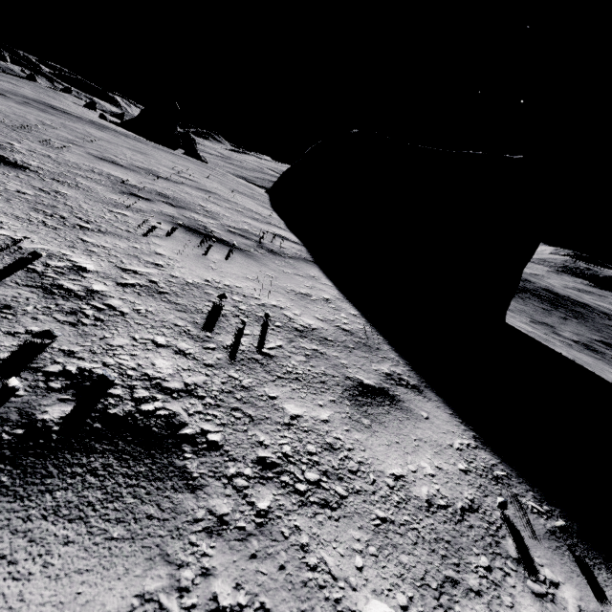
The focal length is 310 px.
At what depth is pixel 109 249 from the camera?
2.27 metres

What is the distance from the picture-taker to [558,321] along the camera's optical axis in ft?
128

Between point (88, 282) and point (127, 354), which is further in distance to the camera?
point (88, 282)

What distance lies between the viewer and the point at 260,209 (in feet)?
26.0

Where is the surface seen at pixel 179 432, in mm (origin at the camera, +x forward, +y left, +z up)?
(1070, 443, -443)

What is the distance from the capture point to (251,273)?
3.04m

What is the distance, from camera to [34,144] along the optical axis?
4.82 m

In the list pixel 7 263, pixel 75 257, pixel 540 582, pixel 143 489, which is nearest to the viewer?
pixel 143 489

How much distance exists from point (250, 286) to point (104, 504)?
6.55ft

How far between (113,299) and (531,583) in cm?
217

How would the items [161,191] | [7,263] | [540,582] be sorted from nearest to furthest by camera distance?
[540,582], [7,263], [161,191]

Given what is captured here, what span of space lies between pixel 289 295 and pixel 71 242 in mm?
1672

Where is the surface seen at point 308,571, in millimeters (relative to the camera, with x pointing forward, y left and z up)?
(836, -7, -725)

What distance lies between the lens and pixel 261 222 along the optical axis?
6020 millimetres

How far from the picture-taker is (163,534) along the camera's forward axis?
2.57 ft

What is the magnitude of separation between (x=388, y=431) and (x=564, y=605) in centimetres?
78

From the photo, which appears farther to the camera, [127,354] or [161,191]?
[161,191]

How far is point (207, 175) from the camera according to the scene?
10.8 metres

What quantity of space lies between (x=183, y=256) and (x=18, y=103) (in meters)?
13.5

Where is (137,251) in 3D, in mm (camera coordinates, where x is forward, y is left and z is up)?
(2439, 1346, 438)

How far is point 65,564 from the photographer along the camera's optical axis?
2.18 ft

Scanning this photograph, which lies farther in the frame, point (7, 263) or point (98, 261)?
point (98, 261)

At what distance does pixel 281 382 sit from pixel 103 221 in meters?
2.43
